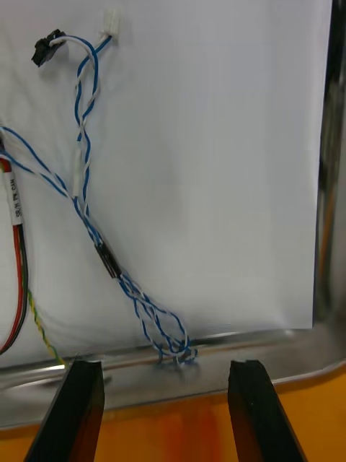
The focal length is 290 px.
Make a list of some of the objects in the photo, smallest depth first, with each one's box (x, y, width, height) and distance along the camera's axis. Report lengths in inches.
white paper sheet: [0, 0, 331, 354], 4.7 in
red black cable: [0, 158, 28, 196], 5.4 in
silver metal tray: [0, 39, 346, 389], 6.2 in
blue white twisted cable: [0, 35, 198, 328], 6.5 in

